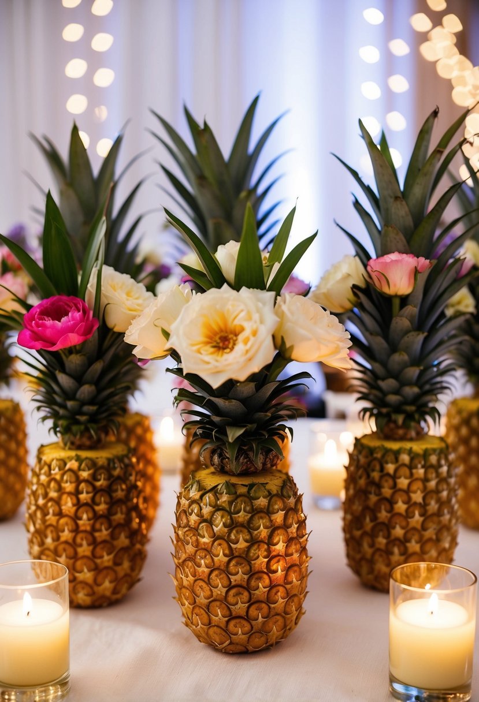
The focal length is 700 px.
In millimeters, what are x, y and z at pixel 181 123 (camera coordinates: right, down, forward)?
(-330, -1288, 3955)

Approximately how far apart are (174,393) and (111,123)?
2.18 metres

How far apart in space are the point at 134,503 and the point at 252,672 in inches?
12.5

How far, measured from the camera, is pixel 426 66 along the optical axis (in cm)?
382

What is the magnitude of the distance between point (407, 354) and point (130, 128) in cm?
334

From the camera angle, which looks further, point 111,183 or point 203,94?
point 203,94

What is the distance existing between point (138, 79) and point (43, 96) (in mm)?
602

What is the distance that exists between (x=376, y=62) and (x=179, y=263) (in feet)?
11.3

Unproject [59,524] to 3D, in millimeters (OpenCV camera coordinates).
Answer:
(-259, 249, 1004)

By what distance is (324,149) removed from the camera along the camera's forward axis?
152 inches

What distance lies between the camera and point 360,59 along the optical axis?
149 inches

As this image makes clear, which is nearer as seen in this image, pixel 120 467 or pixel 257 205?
pixel 120 467

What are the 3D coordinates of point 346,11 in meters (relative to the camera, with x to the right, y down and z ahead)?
(0.58, -1.82, 3.75)

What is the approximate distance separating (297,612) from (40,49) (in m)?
3.96

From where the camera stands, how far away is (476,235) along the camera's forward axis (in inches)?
55.1

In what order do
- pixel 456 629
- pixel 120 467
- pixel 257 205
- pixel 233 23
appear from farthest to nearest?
pixel 233 23 > pixel 257 205 > pixel 120 467 > pixel 456 629

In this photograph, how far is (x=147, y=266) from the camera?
5.68 feet

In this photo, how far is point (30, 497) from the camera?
1037 millimetres

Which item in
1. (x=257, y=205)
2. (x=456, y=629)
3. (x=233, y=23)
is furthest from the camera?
(x=233, y=23)

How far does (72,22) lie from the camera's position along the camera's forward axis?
395cm

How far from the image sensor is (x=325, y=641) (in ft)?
3.05

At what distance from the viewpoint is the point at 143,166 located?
4051 mm

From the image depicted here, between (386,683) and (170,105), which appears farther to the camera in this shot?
(170,105)
